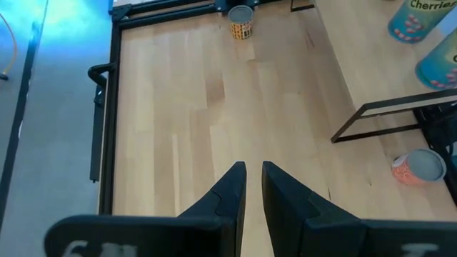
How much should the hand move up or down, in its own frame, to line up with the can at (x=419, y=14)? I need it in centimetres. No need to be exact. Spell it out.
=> Up by eleven centimetres
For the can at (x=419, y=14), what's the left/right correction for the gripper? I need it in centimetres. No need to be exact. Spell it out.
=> Right by twenty-nine centimetres
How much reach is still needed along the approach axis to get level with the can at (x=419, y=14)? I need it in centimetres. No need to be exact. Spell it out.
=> Thirty-one centimetres
